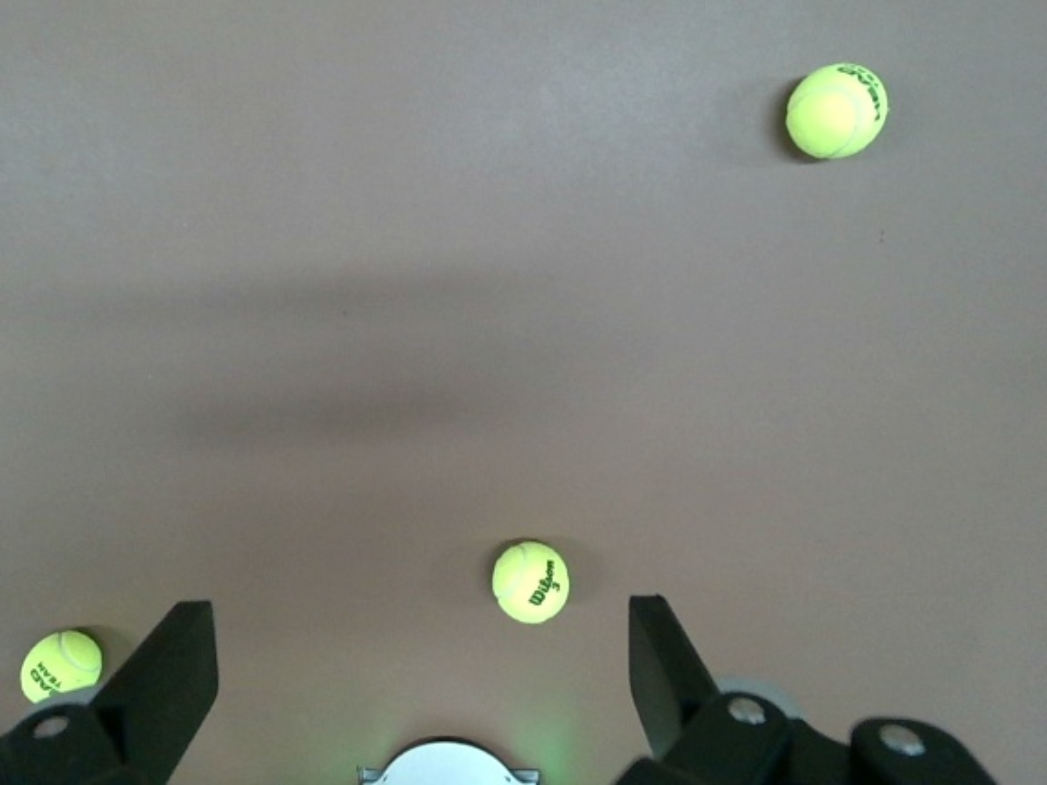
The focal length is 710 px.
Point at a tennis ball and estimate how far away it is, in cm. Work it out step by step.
Location: (838, 108)
Opposite edges: (804, 78), (869, 142)
Size in pixels = sqrt((869 - 804)^2 + (142 - 78)^2) = 91 px
Physical size: about 6.5 cm
Depth = focal length * physical size / size in pixels = 710 * 6.5 / 91 = 50.7 cm
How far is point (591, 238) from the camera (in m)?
0.581
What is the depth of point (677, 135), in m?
0.557
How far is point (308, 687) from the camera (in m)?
0.710
